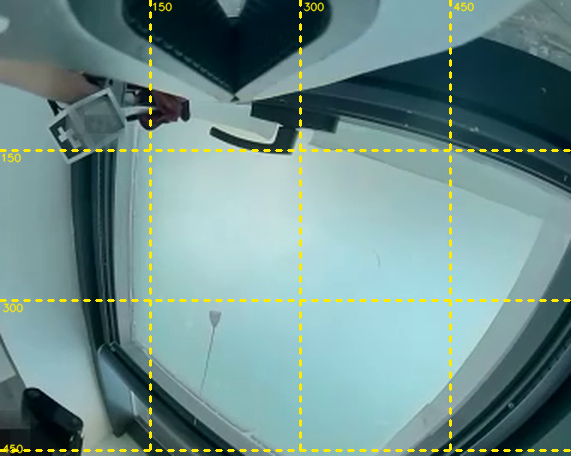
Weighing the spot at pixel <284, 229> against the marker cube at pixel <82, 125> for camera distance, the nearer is the marker cube at pixel <82, 125>.
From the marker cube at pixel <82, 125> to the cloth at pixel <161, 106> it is 14 cm.
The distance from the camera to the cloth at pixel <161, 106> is 35 cm.
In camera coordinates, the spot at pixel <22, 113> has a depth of 32 cm.
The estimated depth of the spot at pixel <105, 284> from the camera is 56 cm.
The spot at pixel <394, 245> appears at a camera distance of 33 cm.
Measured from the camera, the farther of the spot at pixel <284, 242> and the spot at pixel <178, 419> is the spot at pixel <178, 419>.
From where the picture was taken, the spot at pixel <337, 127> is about 30 cm away.
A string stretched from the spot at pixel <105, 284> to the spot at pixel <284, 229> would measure 52 cm.
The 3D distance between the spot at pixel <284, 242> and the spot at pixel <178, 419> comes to 55 cm.
